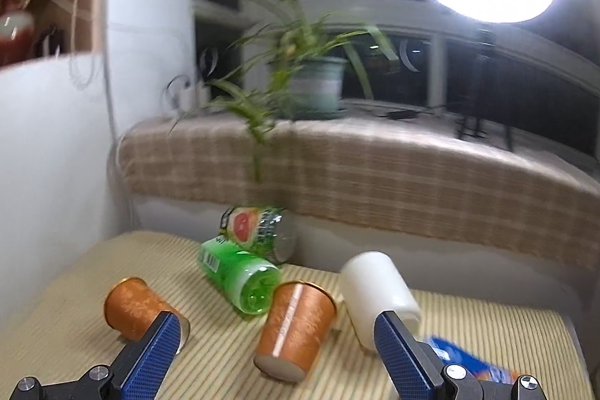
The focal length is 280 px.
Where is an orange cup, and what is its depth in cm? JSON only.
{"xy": [301, 314], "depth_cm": 25.7}
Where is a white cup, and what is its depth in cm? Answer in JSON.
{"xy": [373, 287], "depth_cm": 27.6}
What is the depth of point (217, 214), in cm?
50.0
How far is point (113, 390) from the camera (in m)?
0.063
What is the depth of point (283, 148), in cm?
39.4
